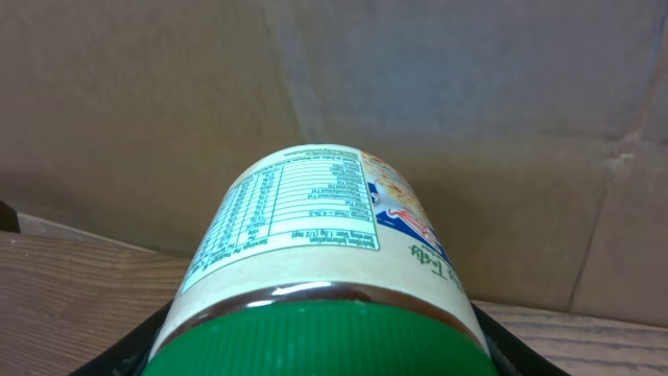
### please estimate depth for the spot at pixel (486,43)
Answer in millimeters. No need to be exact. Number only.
132

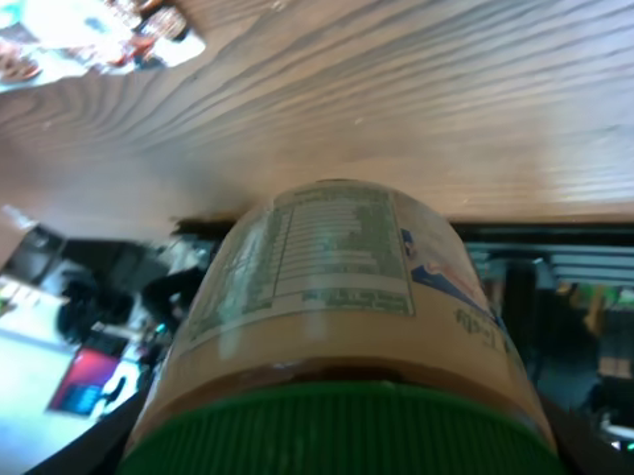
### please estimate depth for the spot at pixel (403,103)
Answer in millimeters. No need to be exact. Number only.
237

